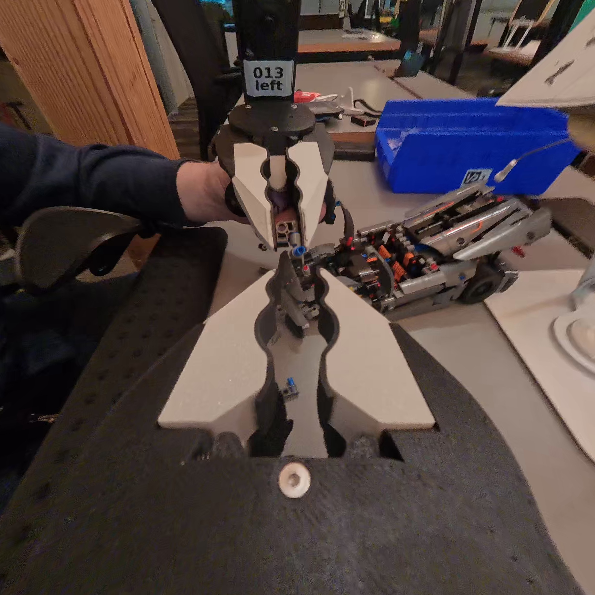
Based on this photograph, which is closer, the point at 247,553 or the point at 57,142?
the point at 247,553

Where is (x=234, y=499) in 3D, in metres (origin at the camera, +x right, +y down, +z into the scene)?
(-0.011, 0.035, 0.047)

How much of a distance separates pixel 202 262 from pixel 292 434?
0.235 m

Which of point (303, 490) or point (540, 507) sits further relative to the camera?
point (540, 507)

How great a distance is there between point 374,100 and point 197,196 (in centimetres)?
82.0

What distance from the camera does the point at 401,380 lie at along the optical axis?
7.4 cm

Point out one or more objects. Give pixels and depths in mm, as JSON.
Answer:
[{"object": "grey Lego car model", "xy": [444, 254], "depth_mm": 277}]

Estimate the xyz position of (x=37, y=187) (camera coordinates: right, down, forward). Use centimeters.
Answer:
(-29.6, -12.6, 30.2)

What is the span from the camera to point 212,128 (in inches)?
44.86

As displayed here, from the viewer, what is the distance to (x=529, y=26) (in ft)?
6.723

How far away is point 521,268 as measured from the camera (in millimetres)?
349

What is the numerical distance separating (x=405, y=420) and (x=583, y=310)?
36.8 centimetres

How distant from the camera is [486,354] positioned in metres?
0.269

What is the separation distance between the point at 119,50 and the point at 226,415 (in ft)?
2.337

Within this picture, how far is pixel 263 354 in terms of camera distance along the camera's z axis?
0.268 feet

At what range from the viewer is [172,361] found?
0.258 ft

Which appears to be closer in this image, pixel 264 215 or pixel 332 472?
pixel 332 472

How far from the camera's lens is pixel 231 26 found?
415.3 centimetres
